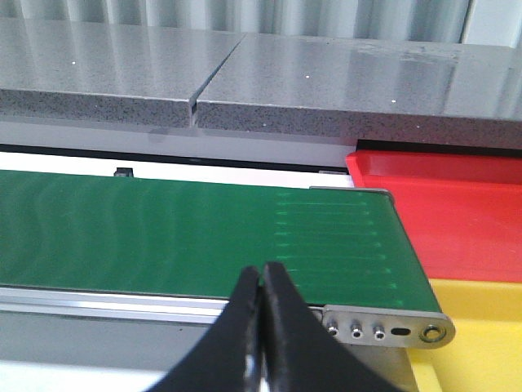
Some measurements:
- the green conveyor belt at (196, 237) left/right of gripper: Left.
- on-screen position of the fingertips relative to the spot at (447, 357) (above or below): Above.
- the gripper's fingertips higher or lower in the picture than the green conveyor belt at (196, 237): Lower.
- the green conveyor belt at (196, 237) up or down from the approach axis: Down.
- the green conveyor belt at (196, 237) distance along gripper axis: 17.5 cm.
